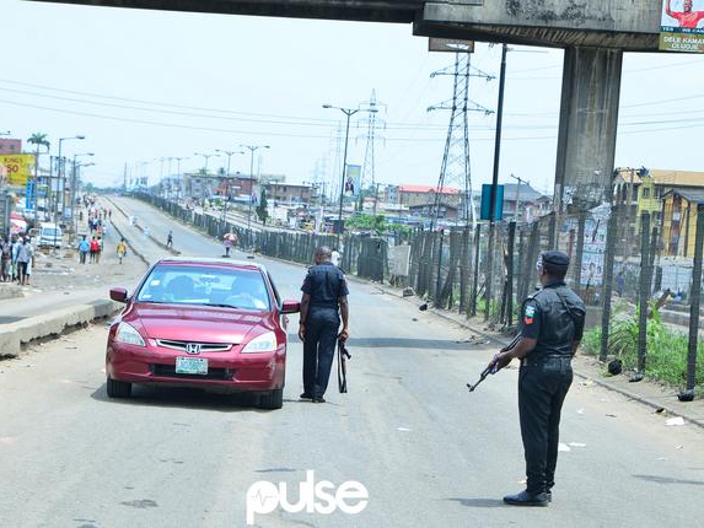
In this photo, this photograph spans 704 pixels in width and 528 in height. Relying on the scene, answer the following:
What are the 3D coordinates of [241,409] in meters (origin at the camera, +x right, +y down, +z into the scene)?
(-1.16, 1.53, 12.22)

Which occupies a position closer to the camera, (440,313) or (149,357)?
(149,357)

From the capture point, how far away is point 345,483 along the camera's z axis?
329 inches

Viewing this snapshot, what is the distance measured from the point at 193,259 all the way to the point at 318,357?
2.06 m

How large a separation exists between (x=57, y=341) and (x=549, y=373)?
1238cm

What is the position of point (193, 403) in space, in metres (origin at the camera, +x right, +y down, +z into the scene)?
(-1.69, 1.49, 12.37)

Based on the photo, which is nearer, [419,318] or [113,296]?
[113,296]

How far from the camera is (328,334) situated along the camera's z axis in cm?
1330

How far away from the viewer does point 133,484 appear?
7.79 m

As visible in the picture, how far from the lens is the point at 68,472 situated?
8044mm

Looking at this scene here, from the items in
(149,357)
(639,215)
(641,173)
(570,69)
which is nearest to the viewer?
(149,357)

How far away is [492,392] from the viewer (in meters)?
15.8

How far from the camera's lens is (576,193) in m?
22.5

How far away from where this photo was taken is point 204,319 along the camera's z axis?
1229cm

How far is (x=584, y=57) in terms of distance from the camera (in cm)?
2268

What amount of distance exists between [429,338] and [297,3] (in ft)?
27.4

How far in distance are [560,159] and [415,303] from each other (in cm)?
1875

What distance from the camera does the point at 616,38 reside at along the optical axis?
21.9 meters

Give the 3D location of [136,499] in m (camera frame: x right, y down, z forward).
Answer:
(-1.36, 1.49, 7.35)

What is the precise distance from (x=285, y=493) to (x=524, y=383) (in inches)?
72.2

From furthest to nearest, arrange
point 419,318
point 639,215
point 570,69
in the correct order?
point 419,318, point 570,69, point 639,215

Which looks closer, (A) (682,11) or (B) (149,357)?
(B) (149,357)

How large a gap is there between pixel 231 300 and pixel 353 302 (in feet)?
90.1
